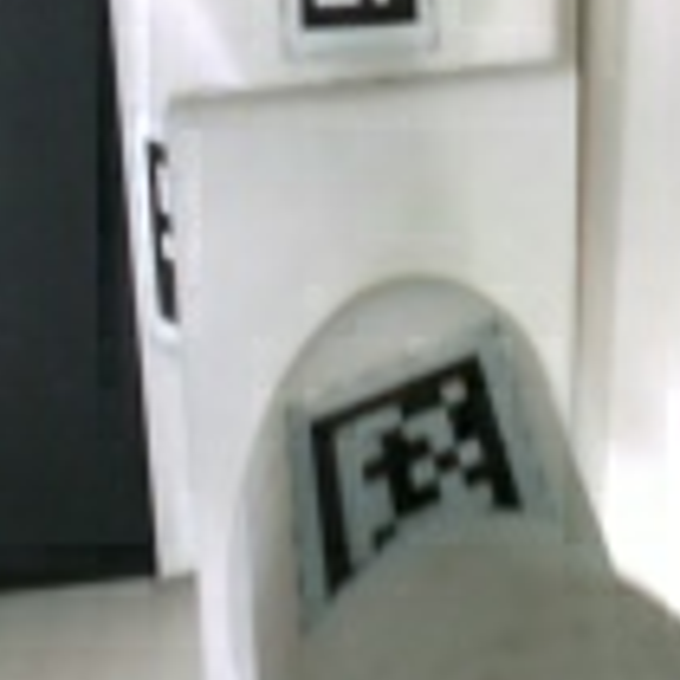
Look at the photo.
(1) Range to the spot at pixel (599, 93)? Roughly is fine.
Solution: 177mm
(2) Quick one: the spot at pixel (262, 9) nearer the lens than the spot at pixel (3, 242)?
Solution: yes
(3) If I drew a straight line from the spot at pixel (631, 476) to the spot at pixel (113, 119), how long would it be? Roughly is fine.
Solution: 104mm
(4) Please compare the spot at pixel (411, 158) and the spot at pixel (74, 450) and say which is nearer to the camera.
Solution: the spot at pixel (411, 158)
